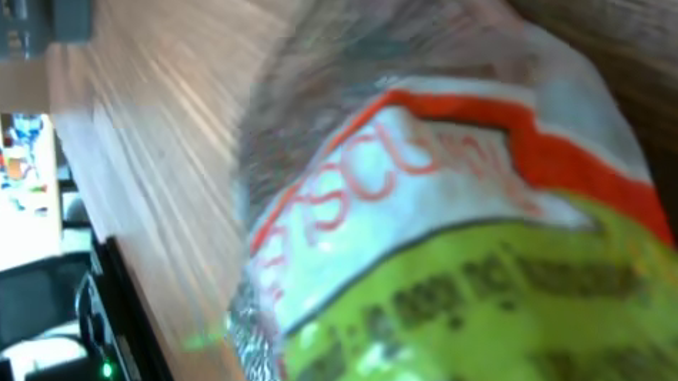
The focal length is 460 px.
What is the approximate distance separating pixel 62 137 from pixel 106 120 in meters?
0.315

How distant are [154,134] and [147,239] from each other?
0.290 feet

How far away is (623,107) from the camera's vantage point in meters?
0.074

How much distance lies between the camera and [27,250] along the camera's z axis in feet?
7.620

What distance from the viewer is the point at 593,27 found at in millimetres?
76

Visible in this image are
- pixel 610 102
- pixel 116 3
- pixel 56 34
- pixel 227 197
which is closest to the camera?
pixel 610 102

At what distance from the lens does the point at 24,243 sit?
7.610 feet

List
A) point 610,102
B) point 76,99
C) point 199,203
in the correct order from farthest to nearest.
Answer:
point 76,99 > point 199,203 > point 610,102

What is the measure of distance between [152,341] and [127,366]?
2.9cm

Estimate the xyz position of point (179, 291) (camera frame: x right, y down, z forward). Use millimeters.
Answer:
(-100, 64, 288)

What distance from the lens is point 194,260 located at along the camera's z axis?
25.4 centimetres

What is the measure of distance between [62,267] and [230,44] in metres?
2.383

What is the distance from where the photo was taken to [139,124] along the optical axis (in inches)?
12.20

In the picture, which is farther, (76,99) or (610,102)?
(76,99)

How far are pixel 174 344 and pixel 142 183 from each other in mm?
114

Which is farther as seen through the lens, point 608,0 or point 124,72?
point 124,72

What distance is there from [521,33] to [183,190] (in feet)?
0.699

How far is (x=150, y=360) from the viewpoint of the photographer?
13.46 inches

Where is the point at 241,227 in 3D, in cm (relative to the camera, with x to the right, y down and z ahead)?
(-4.2, 1.6, 19.8)

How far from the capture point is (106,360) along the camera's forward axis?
1.104 ft

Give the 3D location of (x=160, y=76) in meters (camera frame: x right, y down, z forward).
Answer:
(-0.100, -0.064, 0.259)

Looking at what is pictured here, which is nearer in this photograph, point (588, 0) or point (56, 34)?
point (588, 0)

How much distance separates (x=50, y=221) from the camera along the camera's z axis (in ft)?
7.800
